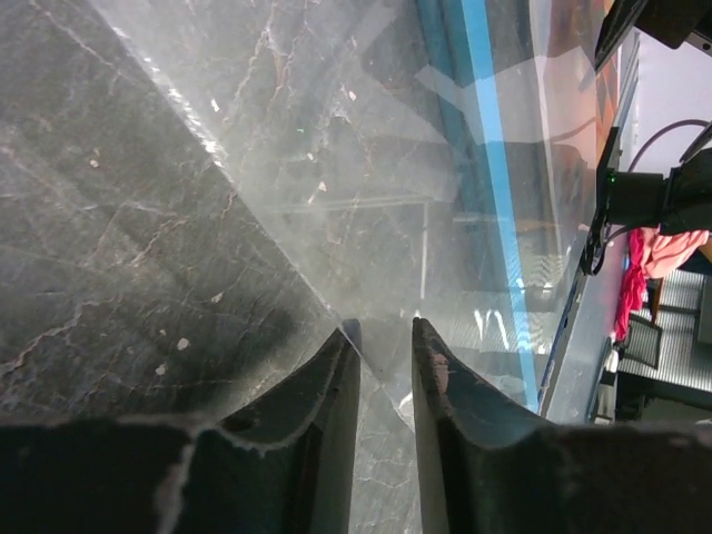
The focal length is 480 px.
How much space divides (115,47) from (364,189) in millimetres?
88

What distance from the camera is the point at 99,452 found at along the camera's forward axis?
0.034 m

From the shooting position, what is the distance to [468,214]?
0.243 metres

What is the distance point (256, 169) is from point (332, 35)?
0.159ft

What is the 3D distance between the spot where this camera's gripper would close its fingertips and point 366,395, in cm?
4.9

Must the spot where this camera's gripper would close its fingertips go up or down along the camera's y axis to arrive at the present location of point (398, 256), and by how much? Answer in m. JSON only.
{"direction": "up", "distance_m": 0.023}

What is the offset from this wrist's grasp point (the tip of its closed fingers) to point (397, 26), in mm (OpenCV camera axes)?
(6, -103, 18)

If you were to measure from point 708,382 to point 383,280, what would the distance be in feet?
13.774

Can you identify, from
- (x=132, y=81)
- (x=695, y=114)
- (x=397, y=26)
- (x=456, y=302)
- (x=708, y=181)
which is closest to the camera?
(x=132, y=81)

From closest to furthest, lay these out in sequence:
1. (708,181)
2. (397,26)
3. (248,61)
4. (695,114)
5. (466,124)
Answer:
(248,61) < (397,26) < (466,124) < (708,181) < (695,114)

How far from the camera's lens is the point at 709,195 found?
45.7 centimetres

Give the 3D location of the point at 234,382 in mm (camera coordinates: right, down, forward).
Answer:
(-32, 31, 130)

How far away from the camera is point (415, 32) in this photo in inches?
6.93

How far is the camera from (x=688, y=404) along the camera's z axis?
337.1 cm

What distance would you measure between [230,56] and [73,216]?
0.166ft

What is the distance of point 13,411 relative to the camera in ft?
0.292

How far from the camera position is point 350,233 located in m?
0.163

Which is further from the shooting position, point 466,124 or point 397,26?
point 466,124

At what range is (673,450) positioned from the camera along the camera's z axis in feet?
0.102

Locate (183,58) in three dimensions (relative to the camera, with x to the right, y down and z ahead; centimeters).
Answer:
(-3.6, -4.4, 10.4)

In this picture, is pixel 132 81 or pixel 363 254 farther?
pixel 363 254

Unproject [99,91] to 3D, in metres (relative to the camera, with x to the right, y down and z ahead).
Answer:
(-0.047, -0.032, 0.092)

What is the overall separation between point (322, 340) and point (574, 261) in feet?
1.292

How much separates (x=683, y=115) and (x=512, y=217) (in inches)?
25.21

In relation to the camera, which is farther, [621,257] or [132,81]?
[621,257]

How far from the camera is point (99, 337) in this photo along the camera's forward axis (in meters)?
0.099

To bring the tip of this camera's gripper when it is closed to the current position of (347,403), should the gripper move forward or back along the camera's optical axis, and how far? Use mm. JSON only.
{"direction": "back", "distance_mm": 66}
